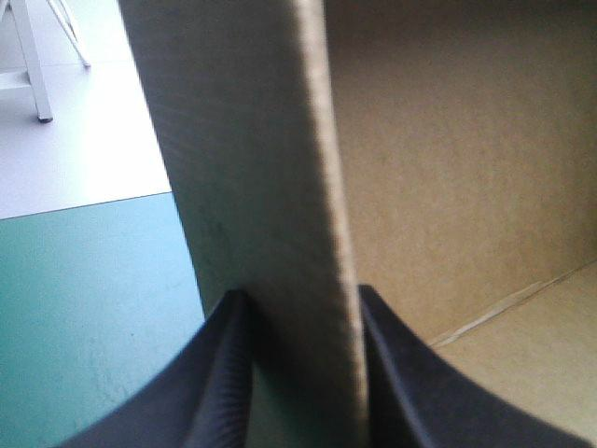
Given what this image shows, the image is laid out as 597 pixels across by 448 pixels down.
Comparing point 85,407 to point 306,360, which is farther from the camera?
point 85,407

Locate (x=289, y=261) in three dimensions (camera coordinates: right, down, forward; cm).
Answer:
(-0.1, 1.2, 9.4)

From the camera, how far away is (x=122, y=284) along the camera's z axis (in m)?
0.485

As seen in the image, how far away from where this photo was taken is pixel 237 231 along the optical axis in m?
0.111

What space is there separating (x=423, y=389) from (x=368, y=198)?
12.7 centimetres

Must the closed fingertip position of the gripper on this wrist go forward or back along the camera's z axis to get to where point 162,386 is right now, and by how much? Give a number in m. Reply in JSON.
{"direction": "back", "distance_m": 0.044}

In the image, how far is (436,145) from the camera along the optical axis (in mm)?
210

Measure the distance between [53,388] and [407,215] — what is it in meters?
0.362

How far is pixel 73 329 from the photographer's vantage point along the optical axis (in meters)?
0.444

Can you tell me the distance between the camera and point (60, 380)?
41.0cm

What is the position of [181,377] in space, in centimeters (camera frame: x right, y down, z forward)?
(-1.9, 3.0, 7.9)

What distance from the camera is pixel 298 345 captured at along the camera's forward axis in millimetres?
102

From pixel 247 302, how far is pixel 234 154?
0.037 metres

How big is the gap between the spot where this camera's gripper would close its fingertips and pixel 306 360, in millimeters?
19

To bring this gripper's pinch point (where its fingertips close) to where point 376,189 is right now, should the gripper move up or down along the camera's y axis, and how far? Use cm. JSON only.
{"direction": "up", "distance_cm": 3.7}

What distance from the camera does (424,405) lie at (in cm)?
6.7

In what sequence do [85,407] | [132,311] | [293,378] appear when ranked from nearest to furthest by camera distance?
[293,378] → [85,407] → [132,311]

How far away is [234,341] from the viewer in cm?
9.2

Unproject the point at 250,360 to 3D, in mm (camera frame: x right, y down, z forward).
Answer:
(-10, 37, 107)

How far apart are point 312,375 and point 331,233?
39 mm

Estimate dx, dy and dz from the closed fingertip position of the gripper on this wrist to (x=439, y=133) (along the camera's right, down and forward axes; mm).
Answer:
(64, -62, 90)

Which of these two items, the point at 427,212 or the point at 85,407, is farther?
the point at 85,407

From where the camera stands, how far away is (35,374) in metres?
0.410

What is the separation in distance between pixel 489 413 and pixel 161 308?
44.8 centimetres

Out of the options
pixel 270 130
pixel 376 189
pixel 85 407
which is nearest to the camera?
pixel 270 130

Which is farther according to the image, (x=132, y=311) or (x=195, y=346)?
(x=132, y=311)

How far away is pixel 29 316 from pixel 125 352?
99 mm
